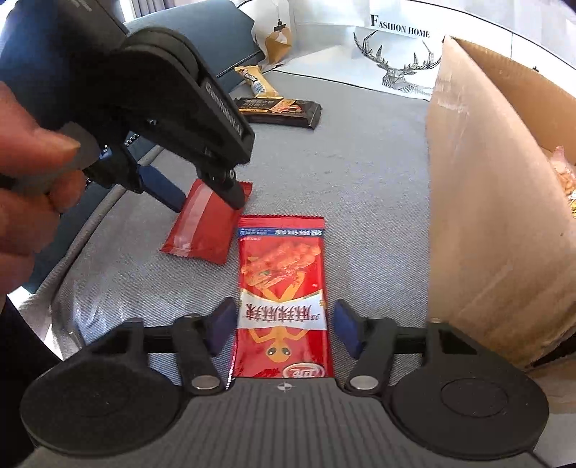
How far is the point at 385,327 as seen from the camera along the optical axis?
86 millimetres

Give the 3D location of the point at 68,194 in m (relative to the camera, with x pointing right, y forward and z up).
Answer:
(-0.084, 0.077, 0.018)

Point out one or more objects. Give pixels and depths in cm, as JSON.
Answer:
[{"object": "printed red snack bag", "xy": [283, 299], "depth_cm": 13.7}, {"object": "cardboard box", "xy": [497, 216], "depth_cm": 8.6}]

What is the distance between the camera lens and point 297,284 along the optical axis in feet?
0.47

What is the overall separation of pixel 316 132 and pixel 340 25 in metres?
0.34

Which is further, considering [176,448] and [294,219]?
[294,219]

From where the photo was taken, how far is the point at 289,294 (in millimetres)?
139

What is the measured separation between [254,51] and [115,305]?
0.49 meters

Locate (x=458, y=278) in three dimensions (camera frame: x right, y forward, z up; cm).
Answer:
(9.0, 11.9, -1.9)

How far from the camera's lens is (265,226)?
0.537 feet

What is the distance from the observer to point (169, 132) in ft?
0.37

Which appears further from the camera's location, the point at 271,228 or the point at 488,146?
the point at 271,228

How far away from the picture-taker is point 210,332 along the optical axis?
0.09m

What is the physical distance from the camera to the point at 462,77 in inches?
5.57

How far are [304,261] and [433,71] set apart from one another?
514mm

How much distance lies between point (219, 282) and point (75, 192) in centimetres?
11.8

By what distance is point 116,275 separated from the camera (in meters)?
0.19

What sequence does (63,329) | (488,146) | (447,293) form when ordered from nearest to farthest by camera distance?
(488,146) < (447,293) < (63,329)
